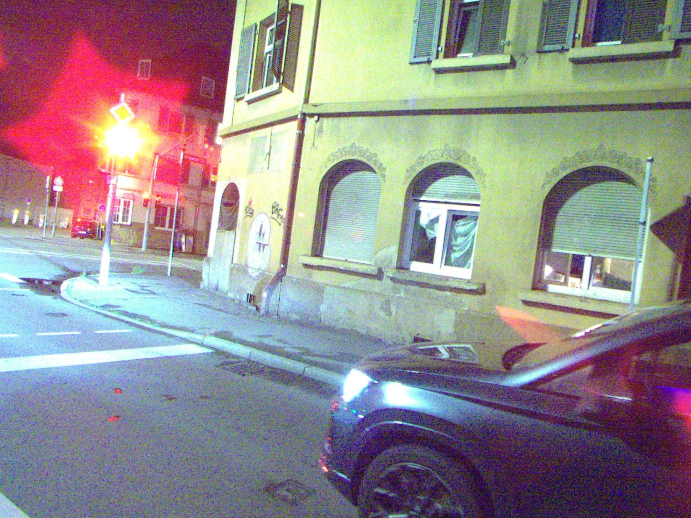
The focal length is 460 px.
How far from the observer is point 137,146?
3109 centimetres

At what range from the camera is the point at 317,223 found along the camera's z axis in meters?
8.79

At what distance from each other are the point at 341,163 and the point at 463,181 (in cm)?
235

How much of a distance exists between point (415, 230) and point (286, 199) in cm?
280

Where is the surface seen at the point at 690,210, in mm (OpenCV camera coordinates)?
(4452, -606, 5657)

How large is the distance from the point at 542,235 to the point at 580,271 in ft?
3.81

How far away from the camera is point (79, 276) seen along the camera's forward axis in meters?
12.3

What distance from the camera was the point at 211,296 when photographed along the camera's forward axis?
1131cm

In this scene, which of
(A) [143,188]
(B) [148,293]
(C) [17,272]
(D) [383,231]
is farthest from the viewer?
(A) [143,188]

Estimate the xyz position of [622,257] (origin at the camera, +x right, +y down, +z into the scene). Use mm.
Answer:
(3883, -15, 6203)

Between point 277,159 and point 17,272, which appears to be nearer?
point 277,159

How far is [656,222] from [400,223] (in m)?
3.72

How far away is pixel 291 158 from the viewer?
9.31 m

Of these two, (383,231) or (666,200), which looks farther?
(383,231)

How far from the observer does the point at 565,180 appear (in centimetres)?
656

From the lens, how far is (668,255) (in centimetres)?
574

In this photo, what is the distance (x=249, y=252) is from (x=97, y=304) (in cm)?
305

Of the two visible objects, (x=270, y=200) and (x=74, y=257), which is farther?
(x=74, y=257)

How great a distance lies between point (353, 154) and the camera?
833 cm

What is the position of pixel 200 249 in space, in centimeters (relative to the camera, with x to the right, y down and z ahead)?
(-1019, -60, 3345)

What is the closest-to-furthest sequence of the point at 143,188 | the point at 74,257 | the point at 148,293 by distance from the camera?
the point at 148,293 → the point at 74,257 → the point at 143,188

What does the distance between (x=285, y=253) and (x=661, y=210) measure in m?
6.22

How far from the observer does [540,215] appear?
6607 mm
